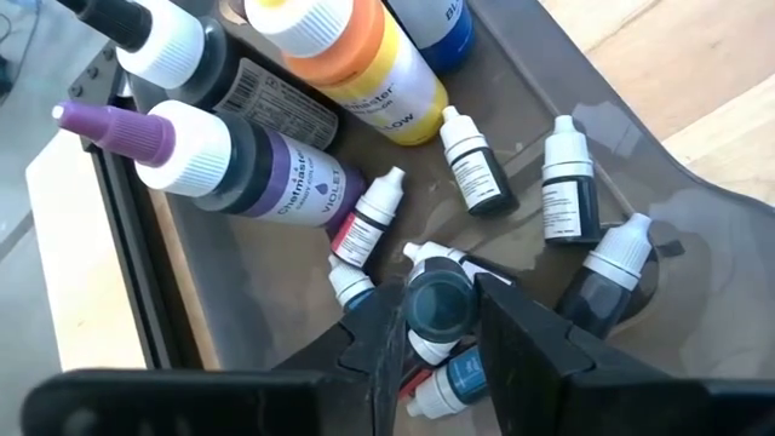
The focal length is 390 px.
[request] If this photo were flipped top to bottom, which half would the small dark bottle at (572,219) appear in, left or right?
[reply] right
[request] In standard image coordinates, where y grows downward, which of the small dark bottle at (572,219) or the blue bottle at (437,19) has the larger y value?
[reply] the small dark bottle
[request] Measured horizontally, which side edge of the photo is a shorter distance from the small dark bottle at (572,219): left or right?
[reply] right
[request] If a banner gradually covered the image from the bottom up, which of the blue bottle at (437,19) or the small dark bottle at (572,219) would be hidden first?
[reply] the small dark bottle
